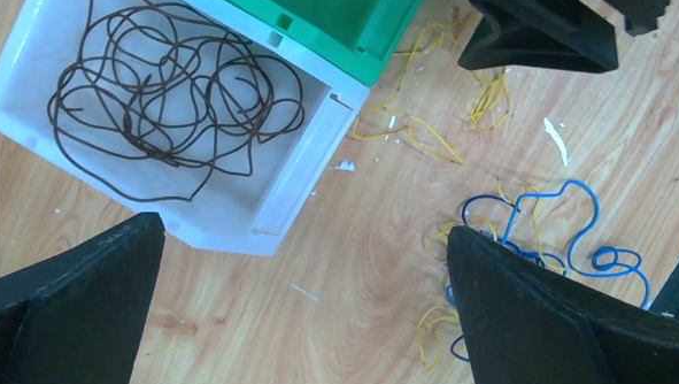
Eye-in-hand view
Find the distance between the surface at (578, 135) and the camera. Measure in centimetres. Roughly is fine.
33

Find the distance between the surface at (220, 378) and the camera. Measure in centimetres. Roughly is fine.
36

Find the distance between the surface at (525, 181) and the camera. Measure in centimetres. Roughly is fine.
33

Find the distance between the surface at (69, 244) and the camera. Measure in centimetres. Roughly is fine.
35

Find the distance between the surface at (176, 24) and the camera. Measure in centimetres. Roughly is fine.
30

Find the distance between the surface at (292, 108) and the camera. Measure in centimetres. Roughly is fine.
32

